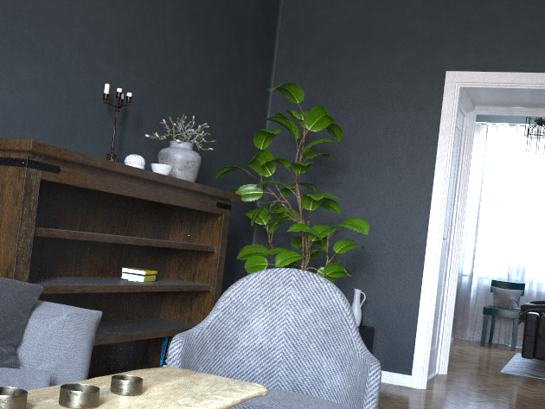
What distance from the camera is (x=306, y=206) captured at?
473 centimetres

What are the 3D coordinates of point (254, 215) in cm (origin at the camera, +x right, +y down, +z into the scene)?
(-11, 7, 481)

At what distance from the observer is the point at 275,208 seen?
4.88m

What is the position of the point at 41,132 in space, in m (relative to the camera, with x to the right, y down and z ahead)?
(-1.09, -0.34, 3.61)

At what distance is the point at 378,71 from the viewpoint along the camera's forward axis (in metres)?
5.78

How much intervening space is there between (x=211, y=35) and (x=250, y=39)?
62cm

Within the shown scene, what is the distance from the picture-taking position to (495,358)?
7.93m

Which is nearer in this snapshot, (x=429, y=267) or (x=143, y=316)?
(x=143, y=316)

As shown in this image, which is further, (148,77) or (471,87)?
(471,87)

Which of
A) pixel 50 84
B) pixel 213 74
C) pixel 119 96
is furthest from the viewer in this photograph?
pixel 213 74

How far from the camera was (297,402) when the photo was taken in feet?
7.55

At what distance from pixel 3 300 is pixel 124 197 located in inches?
72.7

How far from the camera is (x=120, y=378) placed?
157 cm

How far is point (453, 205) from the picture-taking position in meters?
6.26

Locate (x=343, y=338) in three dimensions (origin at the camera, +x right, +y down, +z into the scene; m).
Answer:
(0.23, 0.43, 2.45)

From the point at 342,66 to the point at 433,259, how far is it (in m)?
1.63

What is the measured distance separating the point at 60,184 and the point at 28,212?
78 centimetres

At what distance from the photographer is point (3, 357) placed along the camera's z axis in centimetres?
233

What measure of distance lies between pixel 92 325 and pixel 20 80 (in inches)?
55.5

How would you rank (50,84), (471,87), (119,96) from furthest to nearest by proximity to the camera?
(471,87) > (119,96) > (50,84)

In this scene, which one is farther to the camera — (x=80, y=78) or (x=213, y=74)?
(x=213, y=74)

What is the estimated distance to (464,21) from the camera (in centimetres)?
558

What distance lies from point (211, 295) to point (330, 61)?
7.56 feet
